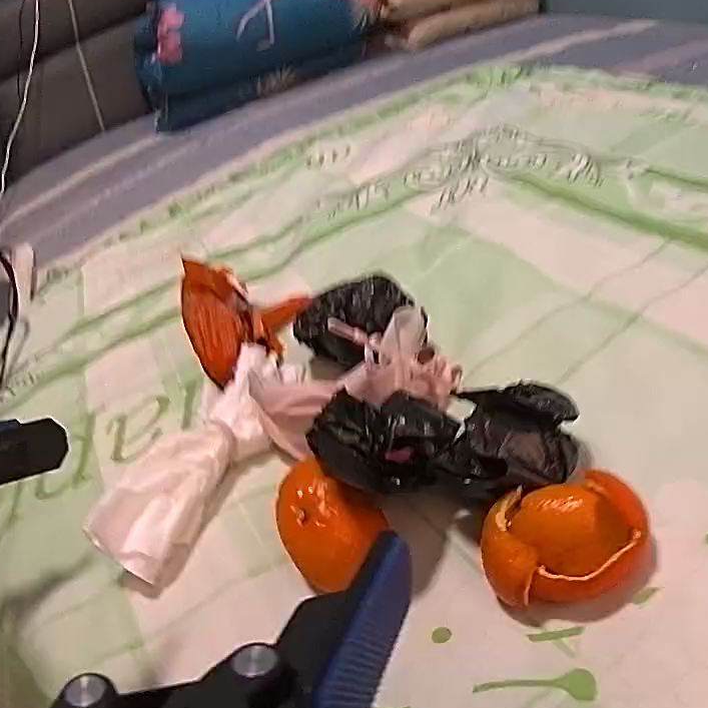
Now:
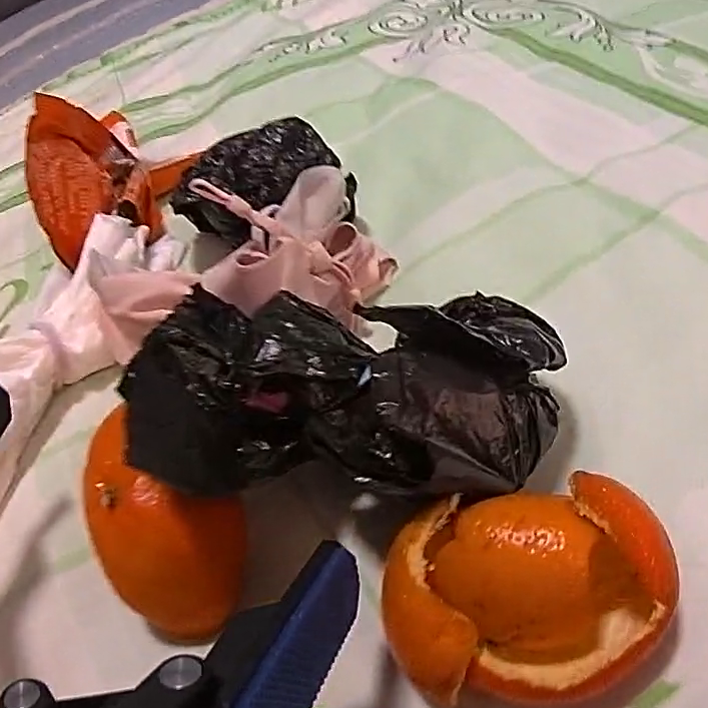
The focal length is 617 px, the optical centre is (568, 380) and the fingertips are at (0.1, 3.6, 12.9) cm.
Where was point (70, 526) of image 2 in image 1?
[255, 551]
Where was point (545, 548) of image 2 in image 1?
[571, 507]
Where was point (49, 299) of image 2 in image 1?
[209, 406]
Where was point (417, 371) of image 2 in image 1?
[491, 423]
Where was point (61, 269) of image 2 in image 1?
[211, 385]
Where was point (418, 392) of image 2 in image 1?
[493, 435]
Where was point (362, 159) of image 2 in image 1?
[424, 296]
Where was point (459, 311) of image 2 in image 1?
[511, 391]
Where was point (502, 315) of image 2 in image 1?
[537, 392]
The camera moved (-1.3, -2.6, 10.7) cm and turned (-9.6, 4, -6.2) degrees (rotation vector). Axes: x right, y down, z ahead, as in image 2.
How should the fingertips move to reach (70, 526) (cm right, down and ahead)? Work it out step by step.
Match in image 1: (255, 551)
Lens distortion: too large to triangulate
Depth ~ 14.0 cm
Right of the camera ~ -15.4 cm
Down from the camera ~ 4.5 cm
Offset = (right, down, depth) - fingertips = (-15.4, 4.5, 14.0) - (0.1, 3.6, 12.9) = (-15.5, 0.9, 1.1) cm
Would closing now pinch that exact spot? no
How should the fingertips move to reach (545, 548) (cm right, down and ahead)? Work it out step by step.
Match in image 1: (571, 507)
Lens distortion: small
Without the rotation = (571, 507) rotated by (9.6, -4, 6.2) degrees = (520, 400)
Disparity in y = 400 - 548 = -148 px
Pixels from centre = 400 - 380 = 20 px
Depth = (focal length * move down - pixels from centre * move ahead) / disparity = (617 * (-2.6) - 20 * 10.7) / (-148) = (-1604.2 - 214) / (-148) = -1818.2 / (-148) = 12.3 cm
Right of the camera = (x - centre x) * depth / focal length = (545 - 568) * 12.3 / 617 = -0.5 cm
Down from the camera = (y - centre y) * depth / focal length = (548 - 380) * 12.3 / 617 = 3.3 cm
Offset = (right, down, depth) - fingertips = (-0.5, 3.3, 12.3) - (0.1, 3.6, 12.9) = (-0.6, -0.3, -0.6) cm
Would closing now pinch that exact spot? yes
